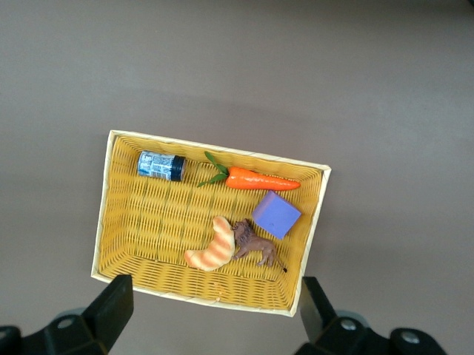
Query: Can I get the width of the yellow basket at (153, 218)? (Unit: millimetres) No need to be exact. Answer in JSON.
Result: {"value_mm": 382}
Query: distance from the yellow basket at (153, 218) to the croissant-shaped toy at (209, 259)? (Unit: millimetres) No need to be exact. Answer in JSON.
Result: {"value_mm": 139}
